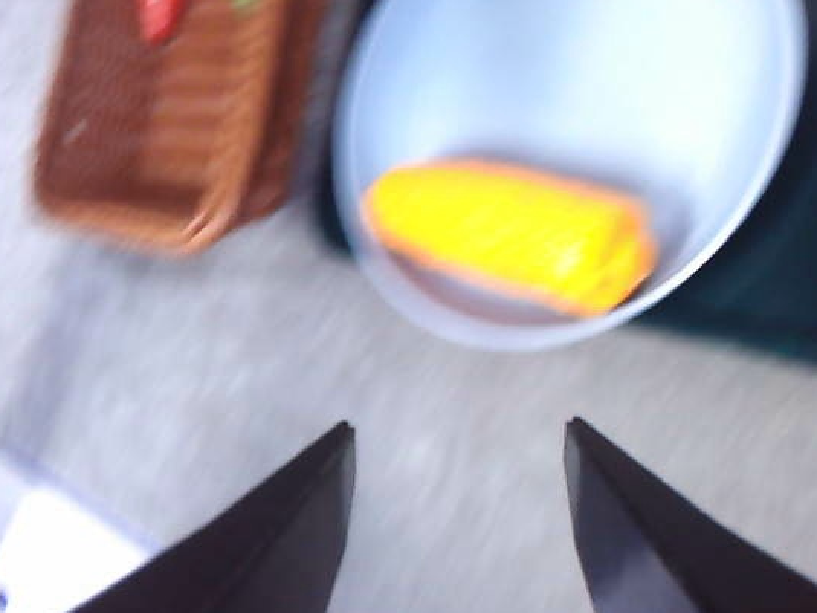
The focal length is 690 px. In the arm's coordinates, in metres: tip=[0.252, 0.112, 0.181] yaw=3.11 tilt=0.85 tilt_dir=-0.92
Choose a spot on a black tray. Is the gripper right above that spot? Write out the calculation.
Black tray: pixel (810, 282)
Spot straight below the gripper: (716, 450)
Error right in the image ≈ 0.037 m
Error up in the image ≈ 0.056 m
Image right, in the arm's axes = (cos(yaw), sin(yaw)) = (cos(3.11), sin(3.11)) = (-1.000, 0.032)
Image up, in the arm's axes = (-sin(yaw), cos(yaw)) = (-0.032, -1.000)
Move = error right × image right + error up × image up = 0.037 × (-1.000, 0.032) + 0.056 × (-0.032, -1.000) = (-0.039, -0.055) m
New position = tip + move = (0.252, 0.112) + (-0.039, -0.055) = (0.213, 0.057) m
Distance to move = √((-0.039)² + (-0.055)²) = 0.067 m
Lined up (within 0.02 m)? 0.067 ≥ 0.02, so no
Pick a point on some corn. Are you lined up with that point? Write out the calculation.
Corn: pixel (562, 243)
Spot straight below the gripper: (716, 450)
Error right in the image ≈ -0.030 m
Error up in the image ≈ 0.068 m
Image right, in the arm's axes = (cos(yaw), sin(yaw)) = (cos(3.11), sin(3.11)) = (-1.000, 0.032)
Image up, in the arm's axes = (-sin(yaw), cos(yaw)) = (-0.032, -1.000)
Move = error right × image right + error up × image up = -0.030 × (-1.000, 0.032) + 0.068 × (-0.032, -1.000) = (0.028, -0.069) m
New position = tip + move = (0.252, 0.112) + (0.028, -0.069) = (0.280, 0.043) m
Distance to move = √(0.028² + (-0.069)²) = 0.074 m
Lined up (within 0.02 m)? 0.074 ≥ 0.02, so no
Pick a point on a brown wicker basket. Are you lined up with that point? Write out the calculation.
Brown wicker basket: pixel (165, 141)
Spot straight below the gripper: (716, 450)
Error right in the image ≈ -0.326 m
Error up in the image ≈ 0.194 m
Image right, in the arm's axes = (cos(yaw), sin(yaw)) = (cos(3.11), sin(3.11)) = (-1.000, 0.032)
Image up, in the arm's axes = (-sin(yaw), cos(yaw)) = (-0.032, -1.000)
Move = error right × image right + error up × image up = -0.326 × (-1.000, 0.032) + 0.194 × (-0.032, -1.000) = (0.320, -0.204) m
New position = tip + move = (0.252, 0.112) + (0.320, -0.204) = (0.572, -0.092) m
Distance to move = √(0.320² + (-0.204)²) = 0.379 m
Lined up (within 0.02 m)? 0.379 ≥ 0.02, so no
